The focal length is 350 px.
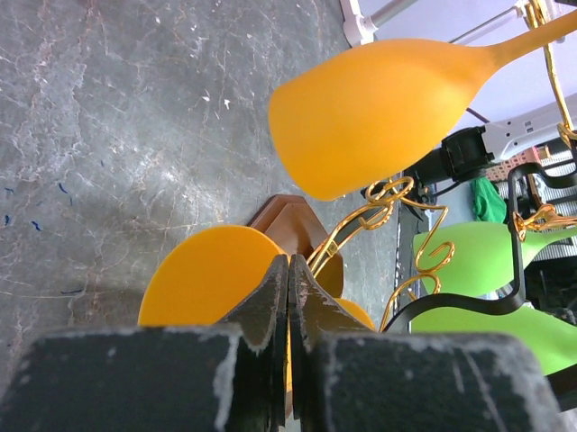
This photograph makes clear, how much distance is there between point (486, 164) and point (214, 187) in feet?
1.58

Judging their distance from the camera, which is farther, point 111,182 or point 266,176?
point 266,176

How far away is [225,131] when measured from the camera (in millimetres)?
334

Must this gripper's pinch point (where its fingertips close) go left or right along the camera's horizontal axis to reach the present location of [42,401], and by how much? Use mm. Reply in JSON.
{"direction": "left", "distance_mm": 19}

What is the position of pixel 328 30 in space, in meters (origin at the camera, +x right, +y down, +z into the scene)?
(0.056, -0.302, 0.570)

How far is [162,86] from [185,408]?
0.31m

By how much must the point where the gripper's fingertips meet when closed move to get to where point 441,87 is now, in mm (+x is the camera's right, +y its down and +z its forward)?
(72, -80, 16)

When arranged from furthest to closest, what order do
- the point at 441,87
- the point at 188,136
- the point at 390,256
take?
the point at 390,256, the point at 188,136, the point at 441,87

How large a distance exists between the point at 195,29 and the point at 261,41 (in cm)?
10.0

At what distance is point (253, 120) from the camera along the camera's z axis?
370 mm

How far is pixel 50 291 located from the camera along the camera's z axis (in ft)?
0.65

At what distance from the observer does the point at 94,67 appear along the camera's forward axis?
24.9cm

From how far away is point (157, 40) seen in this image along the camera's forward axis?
0.980ft

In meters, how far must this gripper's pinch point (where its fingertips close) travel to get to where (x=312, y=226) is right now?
0.24

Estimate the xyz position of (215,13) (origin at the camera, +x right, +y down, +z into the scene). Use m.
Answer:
(-0.082, -0.213, 0.366)

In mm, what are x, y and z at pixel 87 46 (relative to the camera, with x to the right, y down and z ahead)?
(-148, -121, 249)

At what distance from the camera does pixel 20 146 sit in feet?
0.67

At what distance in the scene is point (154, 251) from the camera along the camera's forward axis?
250 mm

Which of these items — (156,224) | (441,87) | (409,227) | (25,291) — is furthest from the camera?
(409,227)

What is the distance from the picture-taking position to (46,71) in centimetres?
22.4

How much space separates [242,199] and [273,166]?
0.07m

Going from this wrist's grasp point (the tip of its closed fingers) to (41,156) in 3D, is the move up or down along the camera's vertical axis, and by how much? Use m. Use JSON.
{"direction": "up", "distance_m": 0.055}

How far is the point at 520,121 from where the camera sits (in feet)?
1.78

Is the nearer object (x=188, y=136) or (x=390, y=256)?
(x=188, y=136)

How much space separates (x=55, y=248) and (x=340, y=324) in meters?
0.20

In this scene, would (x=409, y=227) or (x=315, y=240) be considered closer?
(x=315, y=240)

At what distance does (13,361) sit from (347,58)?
9.14 inches
